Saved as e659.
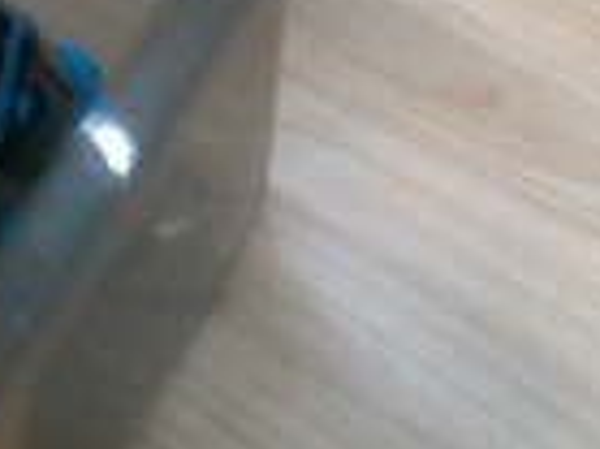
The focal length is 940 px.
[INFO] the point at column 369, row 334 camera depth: 245 mm
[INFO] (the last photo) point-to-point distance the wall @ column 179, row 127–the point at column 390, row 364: 129 mm
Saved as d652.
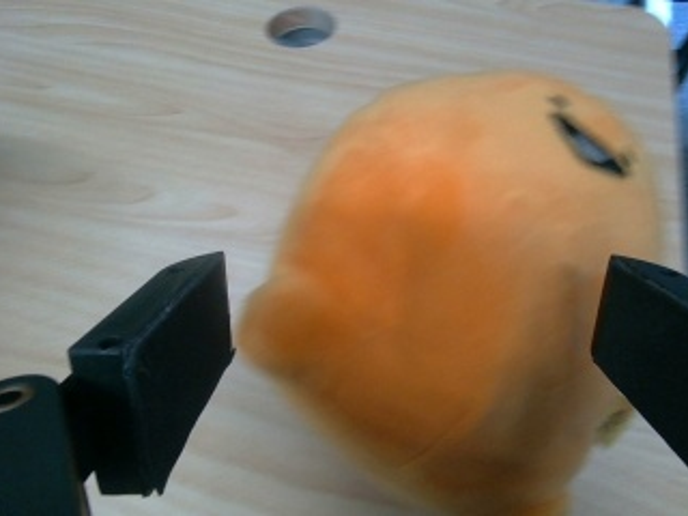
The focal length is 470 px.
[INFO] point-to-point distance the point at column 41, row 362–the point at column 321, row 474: 135 mm
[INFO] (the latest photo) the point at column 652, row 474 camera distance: 173 mm
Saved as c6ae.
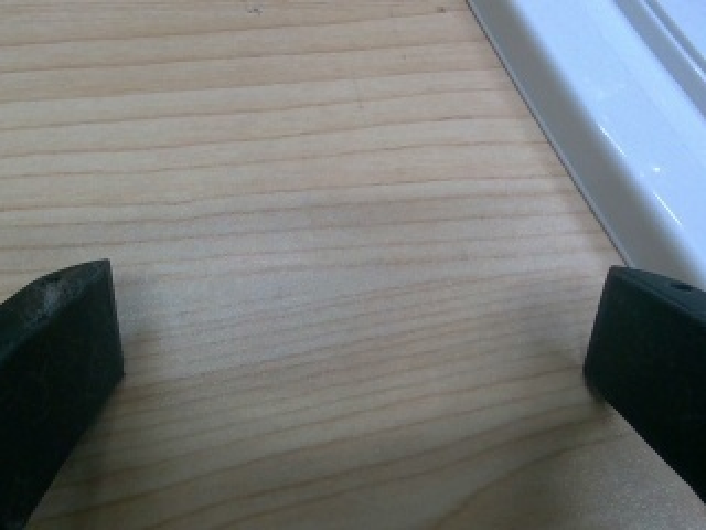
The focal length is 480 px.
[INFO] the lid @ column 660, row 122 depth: 118 mm
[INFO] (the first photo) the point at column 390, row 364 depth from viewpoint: 240 mm
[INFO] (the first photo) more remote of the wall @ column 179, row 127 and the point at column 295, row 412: The point at column 295, row 412
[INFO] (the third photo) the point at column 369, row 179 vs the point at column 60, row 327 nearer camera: The point at column 60, row 327
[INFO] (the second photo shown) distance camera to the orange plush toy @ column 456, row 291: 108 mm
